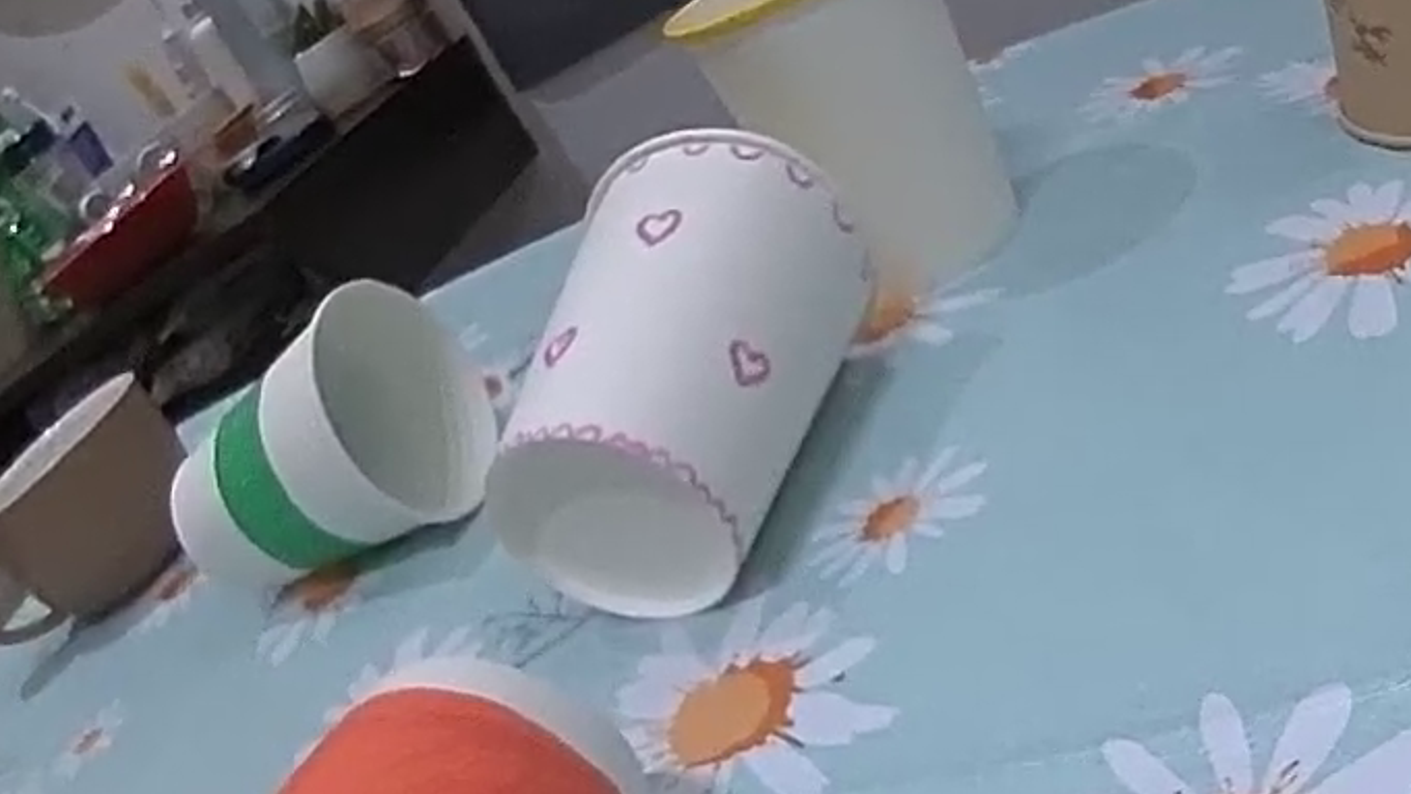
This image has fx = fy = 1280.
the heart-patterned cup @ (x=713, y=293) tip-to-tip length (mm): 110
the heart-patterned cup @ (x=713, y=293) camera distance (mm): 253
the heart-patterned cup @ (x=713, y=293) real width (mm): 57
